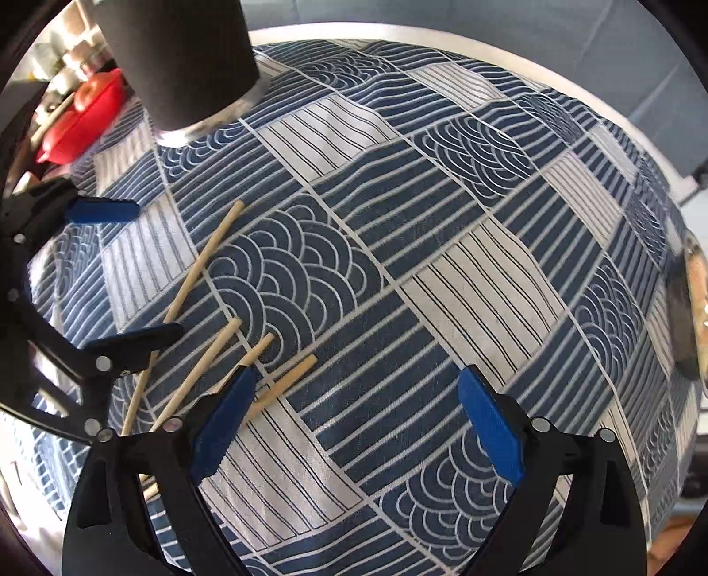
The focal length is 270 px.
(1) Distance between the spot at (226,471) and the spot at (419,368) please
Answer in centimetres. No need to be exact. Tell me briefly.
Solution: approx 11 cm
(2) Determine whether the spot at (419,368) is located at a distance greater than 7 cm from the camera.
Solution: Yes.
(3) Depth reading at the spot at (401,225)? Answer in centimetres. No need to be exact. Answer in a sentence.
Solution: The camera is 14 cm from the spot at (401,225).
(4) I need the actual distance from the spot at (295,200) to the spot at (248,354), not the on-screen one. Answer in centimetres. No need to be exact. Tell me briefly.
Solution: roughly 9 cm
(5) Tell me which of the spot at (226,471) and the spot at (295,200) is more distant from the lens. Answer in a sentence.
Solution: That would be the spot at (295,200).
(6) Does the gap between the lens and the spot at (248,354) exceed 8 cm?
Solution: Yes.
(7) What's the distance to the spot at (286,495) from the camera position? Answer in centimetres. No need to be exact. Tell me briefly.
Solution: Somewhere near 10 cm.
